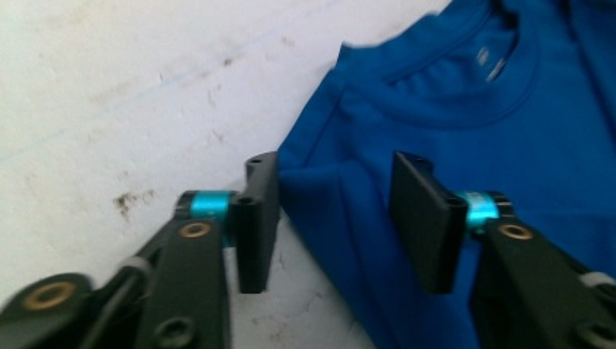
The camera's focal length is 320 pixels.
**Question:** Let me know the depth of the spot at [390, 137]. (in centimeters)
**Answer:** 13.1 cm.

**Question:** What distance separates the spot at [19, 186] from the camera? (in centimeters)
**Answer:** 10.9 cm.

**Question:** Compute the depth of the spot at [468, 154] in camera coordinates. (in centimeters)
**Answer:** 13.4 cm.

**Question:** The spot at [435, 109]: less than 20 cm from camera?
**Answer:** Yes.

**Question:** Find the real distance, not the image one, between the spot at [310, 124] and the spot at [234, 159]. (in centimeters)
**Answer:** 3.3 cm.

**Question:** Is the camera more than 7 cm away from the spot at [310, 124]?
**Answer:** Yes.

